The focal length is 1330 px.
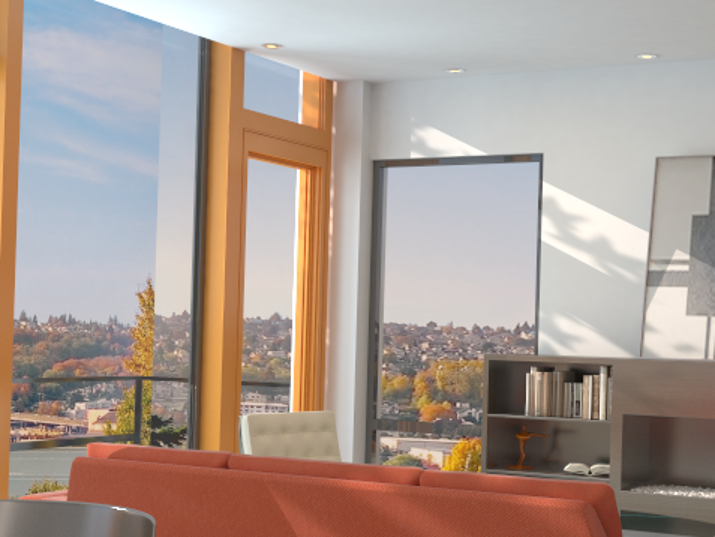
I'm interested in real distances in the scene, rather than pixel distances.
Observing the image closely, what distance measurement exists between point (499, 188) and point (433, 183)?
0.54m

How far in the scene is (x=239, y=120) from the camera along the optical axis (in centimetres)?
900

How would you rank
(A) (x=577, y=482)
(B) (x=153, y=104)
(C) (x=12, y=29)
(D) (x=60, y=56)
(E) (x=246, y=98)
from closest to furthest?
(A) (x=577, y=482) → (C) (x=12, y=29) → (D) (x=60, y=56) → (B) (x=153, y=104) → (E) (x=246, y=98)

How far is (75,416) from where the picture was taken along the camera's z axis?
26.1 feet

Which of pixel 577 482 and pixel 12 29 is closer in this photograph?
pixel 577 482

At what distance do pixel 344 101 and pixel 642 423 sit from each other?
11.3 feet

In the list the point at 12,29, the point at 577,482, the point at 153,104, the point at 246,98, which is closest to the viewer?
the point at 577,482

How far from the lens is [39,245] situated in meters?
7.71

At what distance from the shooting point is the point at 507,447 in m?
8.91

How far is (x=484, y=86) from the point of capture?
31.3 feet

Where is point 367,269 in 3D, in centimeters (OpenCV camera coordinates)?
(8, 1, 998)

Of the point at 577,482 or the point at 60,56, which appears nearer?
the point at 577,482

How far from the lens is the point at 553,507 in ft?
12.9

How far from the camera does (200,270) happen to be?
29.2ft

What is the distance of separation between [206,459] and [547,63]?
16.9ft

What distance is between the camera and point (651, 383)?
8.07 m

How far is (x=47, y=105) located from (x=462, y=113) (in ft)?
10.3

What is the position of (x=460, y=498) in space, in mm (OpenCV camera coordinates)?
(321, 713, 4082)

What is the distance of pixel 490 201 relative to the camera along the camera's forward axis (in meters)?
9.56

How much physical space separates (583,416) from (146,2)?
3.65 meters

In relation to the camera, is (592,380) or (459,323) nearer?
(592,380)

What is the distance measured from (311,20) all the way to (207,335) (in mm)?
2220

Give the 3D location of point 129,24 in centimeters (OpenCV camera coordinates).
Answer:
(-140, -150, 837)
